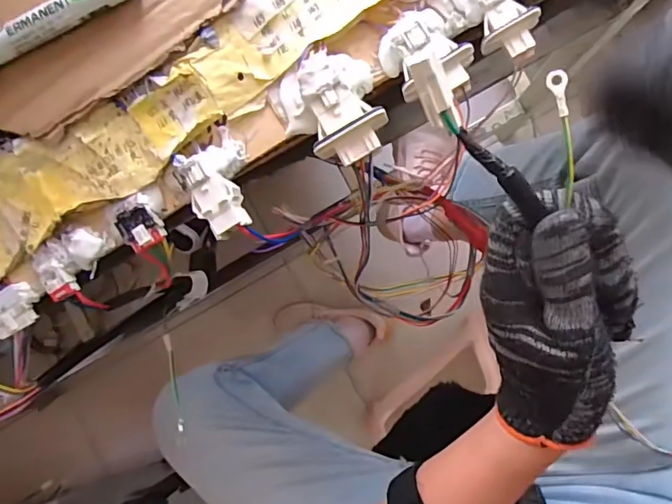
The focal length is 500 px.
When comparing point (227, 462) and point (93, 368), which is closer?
point (227, 462)

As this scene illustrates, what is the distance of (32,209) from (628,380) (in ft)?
1.498

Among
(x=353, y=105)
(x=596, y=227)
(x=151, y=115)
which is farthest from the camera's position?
(x=151, y=115)

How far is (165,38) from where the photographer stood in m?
0.290

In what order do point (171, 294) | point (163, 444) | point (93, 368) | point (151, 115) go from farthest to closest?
point (93, 368) > point (163, 444) > point (171, 294) > point (151, 115)

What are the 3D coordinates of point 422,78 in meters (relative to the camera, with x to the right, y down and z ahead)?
(0.033, -0.066, 0.187)

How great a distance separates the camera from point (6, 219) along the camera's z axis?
1.029ft

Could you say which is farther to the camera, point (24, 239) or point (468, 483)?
point (24, 239)

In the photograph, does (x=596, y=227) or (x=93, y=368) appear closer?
(x=596, y=227)

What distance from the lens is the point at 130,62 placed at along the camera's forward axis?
29.4cm

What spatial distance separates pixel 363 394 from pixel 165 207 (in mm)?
848

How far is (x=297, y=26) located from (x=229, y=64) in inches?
1.75

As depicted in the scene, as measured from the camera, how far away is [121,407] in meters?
1.253

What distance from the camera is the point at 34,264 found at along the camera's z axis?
0.309 metres

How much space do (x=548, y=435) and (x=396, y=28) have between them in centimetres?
22.6

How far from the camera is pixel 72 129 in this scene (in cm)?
30.0

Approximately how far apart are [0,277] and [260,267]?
619 millimetres

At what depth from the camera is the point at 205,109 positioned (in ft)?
0.945

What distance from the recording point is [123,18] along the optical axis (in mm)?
296

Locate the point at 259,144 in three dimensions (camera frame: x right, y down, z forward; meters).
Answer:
(-0.044, -0.062, 0.291)

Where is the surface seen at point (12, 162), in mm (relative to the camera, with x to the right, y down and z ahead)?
(-193, -53, 307)

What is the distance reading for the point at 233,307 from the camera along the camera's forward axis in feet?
3.671

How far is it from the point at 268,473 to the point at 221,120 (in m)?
0.434
